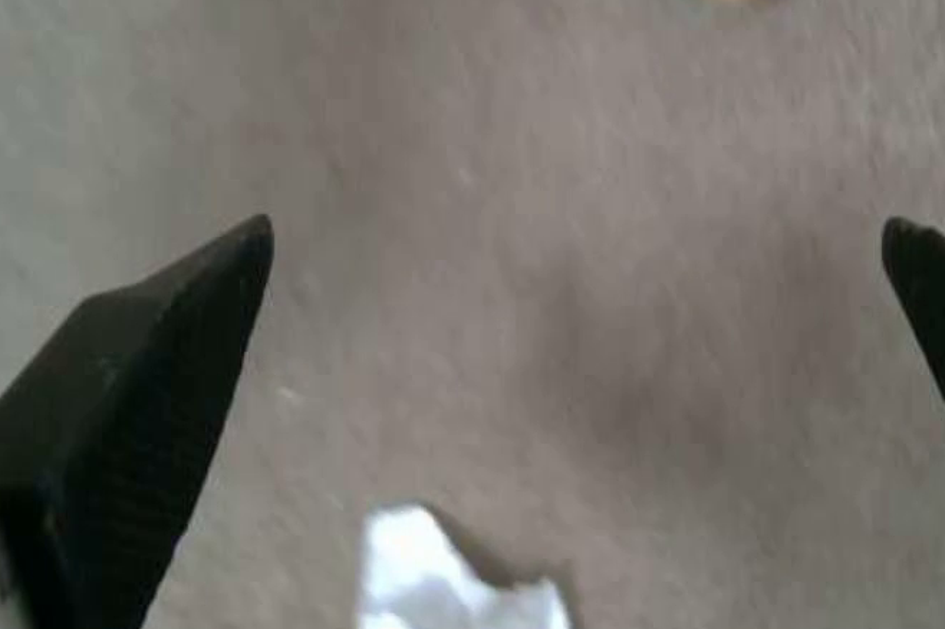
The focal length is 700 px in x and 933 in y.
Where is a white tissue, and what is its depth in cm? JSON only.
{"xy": [467, 615], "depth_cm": 23.3}
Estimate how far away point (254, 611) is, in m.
0.23
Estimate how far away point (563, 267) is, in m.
0.25
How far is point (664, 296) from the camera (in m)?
0.24
